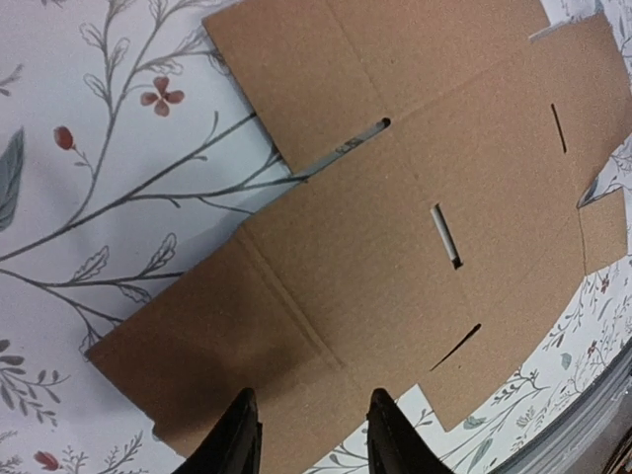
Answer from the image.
<question>Say which is more distant from the camera: the spot at (342, 63) or the spot at (370, 380). Answer in a sentence.</question>
<answer>Of the pair the spot at (342, 63) and the spot at (370, 380), the one farther out is the spot at (370, 380).</answer>
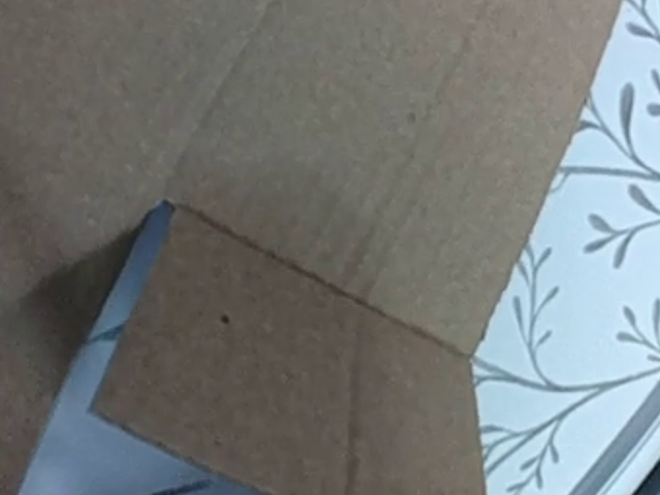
<question>Say which is more distant from the camera: the spot at (63, 129) or the spot at (565, 490). Answer in a sentence.</question>
<answer>Of the pair the spot at (63, 129) and the spot at (565, 490), the one farther out is the spot at (565, 490).</answer>
